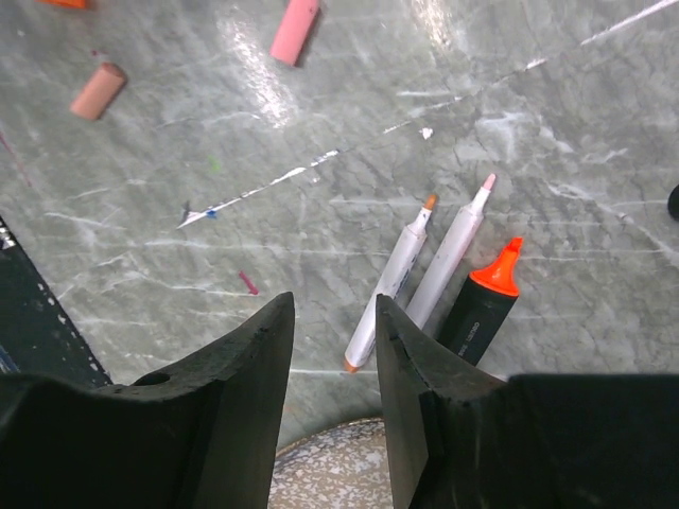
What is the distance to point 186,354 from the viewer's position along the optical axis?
26.9cm

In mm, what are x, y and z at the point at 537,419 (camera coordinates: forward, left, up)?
(32, -15, -13)

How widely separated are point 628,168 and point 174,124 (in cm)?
22.9

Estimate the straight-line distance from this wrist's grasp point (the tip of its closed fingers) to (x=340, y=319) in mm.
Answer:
98

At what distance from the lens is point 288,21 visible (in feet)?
0.628

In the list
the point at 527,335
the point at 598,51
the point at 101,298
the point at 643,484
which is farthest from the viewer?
the point at 101,298

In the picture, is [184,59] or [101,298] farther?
[101,298]

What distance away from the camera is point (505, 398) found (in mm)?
36

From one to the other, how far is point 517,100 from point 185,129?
0.552 ft

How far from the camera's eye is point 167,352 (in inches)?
10.68

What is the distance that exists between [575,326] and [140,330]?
0.262 meters

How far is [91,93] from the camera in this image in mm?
212

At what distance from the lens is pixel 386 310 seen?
12.4cm

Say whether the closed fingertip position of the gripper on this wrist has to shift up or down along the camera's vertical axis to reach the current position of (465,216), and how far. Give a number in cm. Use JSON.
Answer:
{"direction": "up", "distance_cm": 3.6}

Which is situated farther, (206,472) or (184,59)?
(184,59)

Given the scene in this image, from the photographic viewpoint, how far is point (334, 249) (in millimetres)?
231

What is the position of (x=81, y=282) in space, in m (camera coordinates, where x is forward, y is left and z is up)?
(0.263, 0.170, -0.019)

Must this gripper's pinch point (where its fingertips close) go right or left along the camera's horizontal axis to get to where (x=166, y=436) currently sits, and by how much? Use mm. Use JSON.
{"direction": "left", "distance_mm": 17}

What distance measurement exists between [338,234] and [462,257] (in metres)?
0.066

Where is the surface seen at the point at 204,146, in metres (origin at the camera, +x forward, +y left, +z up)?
(0.223, 0.077, 0.056)

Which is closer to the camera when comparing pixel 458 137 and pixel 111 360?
pixel 458 137

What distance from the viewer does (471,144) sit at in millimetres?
203

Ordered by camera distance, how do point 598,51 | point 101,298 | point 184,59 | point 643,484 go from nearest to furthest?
point 643,484
point 598,51
point 184,59
point 101,298

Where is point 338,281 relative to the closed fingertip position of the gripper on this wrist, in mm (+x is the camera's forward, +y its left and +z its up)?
(88, 0, 2)

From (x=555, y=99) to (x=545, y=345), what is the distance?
130 mm

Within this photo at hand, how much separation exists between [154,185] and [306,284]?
102 millimetres

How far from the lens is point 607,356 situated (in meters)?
0.229
